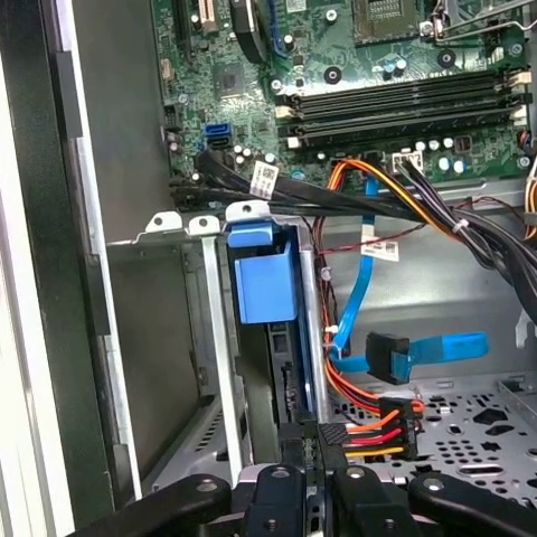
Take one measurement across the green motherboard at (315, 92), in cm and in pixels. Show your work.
Actual size: about 23.9 cm
Edge pixels: (162, 92), (524, 92)
Size in the image = 524 - 162 = 362 px
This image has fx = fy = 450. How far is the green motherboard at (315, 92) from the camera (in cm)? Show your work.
Depth = focal length * actual size / size in the image = 450 * 23.9 / 362 = 29.7 cm
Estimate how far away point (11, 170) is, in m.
0.350
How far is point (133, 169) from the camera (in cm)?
24.3
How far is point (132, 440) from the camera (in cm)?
17.6
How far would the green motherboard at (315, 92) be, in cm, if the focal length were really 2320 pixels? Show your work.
Depth = focal length * actual size / size in the image = 2320 * 23.9 / 362 = 153.2 cm
